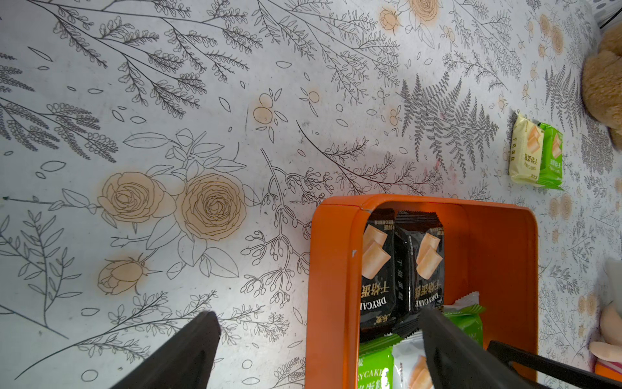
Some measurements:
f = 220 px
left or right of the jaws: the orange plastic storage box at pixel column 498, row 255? right
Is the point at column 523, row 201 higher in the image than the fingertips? yes
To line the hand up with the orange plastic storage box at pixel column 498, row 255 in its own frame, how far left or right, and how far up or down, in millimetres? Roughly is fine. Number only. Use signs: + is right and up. (181, -57)
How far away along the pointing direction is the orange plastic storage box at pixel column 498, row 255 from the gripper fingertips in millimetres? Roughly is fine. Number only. 102
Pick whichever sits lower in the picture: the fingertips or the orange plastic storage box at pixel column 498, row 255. the fingertips
